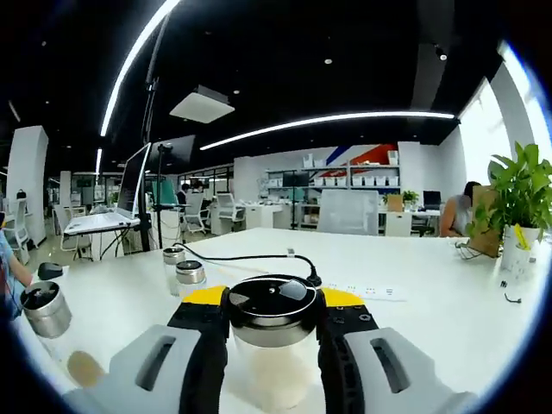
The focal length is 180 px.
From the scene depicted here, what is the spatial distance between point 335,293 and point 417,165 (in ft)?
17.562

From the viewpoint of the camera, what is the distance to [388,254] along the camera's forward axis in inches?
19.62

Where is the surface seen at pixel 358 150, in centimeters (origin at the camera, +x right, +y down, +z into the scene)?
(245.3, -163.2, 472.1)

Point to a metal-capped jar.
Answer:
(46,312)

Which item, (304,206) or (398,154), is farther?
(304,206)

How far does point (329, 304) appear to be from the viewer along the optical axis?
8.1 cm

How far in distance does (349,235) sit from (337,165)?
453.2cm

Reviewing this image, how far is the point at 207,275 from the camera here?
0.400 metres

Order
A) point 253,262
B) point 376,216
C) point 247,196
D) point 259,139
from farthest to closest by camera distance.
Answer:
point 247,196 → point 259,139 → point 376,216 → point 253,262

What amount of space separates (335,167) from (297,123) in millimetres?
1936

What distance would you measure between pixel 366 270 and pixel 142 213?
0.773 m

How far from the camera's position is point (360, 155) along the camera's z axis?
183.99 inches

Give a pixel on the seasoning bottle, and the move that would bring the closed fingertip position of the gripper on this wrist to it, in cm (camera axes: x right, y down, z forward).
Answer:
(272, 332), offset (-1.2, 0.9, -5.1)

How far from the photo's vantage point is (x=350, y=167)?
4557 millimetres

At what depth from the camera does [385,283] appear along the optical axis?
32.0 cm

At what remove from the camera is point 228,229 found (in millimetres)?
3844

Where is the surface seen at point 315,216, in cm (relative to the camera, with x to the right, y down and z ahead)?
(117.1, 27.1, 508.7)

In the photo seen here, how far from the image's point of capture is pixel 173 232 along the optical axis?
183.9 cm

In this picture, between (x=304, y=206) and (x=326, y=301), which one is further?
(x=304, y=206)
